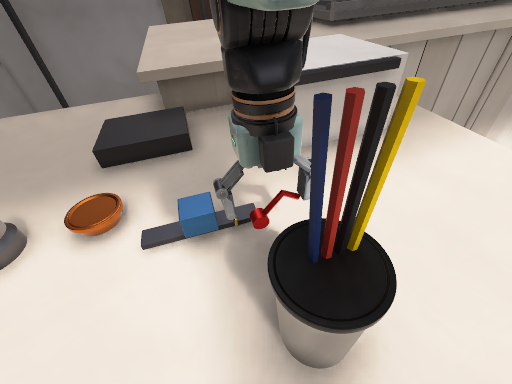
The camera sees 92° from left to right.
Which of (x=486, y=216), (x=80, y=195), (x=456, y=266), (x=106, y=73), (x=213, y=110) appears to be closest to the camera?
(x=456, y=266)

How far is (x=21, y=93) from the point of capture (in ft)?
8.157

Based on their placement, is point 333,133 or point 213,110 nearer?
point 333,133

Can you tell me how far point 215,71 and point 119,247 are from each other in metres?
0.559

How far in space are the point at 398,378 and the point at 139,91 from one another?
10.496 ft

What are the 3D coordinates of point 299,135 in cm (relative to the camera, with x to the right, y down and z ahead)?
(4.6, -6.0, 26.2)

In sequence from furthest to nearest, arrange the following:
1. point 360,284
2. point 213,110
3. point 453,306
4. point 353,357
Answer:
point 213,110 → point 453,306 → point 353,357 → point 360,284

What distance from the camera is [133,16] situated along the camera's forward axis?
2.371m

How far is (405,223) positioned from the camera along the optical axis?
0.413m

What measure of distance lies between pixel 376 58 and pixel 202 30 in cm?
94.1

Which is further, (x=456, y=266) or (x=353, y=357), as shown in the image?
(x=456, y=266)

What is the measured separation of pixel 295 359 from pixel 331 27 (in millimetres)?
1145

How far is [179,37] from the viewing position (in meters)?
1.054

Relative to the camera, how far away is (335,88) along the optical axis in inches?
21.20

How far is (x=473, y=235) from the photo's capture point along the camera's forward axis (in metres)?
0.387

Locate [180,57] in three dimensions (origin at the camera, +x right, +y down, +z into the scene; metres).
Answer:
(-0.236, -0.420, 0.773)

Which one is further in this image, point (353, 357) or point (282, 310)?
point (353, 357)

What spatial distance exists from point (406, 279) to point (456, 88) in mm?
1175

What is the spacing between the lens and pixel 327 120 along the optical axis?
0.414 ft

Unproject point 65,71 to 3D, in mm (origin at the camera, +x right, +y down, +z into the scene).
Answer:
(-1908, -1207, 2483)

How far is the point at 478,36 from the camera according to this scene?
968 mm

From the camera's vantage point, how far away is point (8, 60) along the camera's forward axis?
91.04 inches

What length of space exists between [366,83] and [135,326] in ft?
2.041
